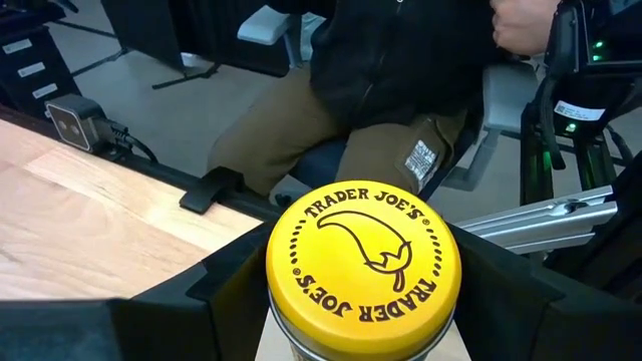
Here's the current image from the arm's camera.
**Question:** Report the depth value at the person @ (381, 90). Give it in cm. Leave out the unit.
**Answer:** 74.1

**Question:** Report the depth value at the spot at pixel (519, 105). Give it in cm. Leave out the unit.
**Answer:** 65.4

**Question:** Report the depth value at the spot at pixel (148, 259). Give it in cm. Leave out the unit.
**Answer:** 24.6

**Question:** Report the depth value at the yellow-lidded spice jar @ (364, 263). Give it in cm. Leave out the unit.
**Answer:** 7.6

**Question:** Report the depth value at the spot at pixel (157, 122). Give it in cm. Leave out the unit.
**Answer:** 182.2

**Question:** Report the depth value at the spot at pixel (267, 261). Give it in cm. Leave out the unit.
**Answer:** 7.9

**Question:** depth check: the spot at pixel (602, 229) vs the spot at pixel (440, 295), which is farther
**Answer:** spot at pixel (602, 229)

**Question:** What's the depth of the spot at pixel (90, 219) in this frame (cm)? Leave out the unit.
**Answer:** 27.3

